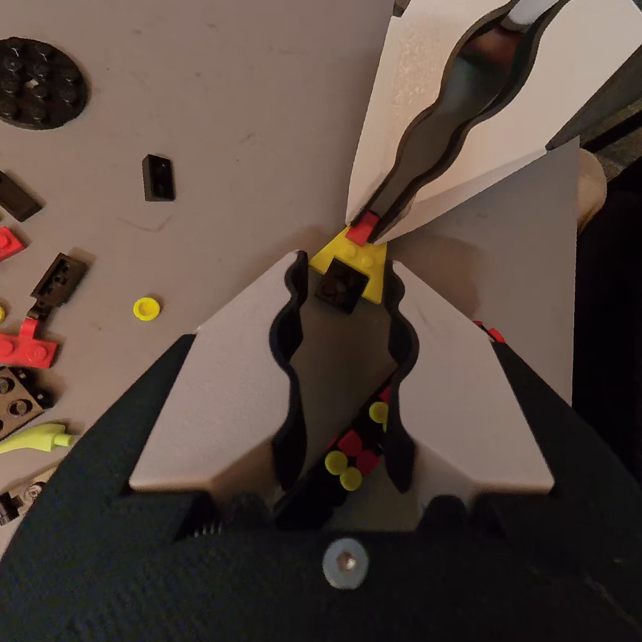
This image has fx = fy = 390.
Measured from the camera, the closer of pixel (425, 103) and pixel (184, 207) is pixel (425, 103).
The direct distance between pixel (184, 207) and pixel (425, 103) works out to 9.3 centimetres.
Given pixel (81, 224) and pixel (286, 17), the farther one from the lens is pixel (286, 17).
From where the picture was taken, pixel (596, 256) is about 21.7 centimetres away.
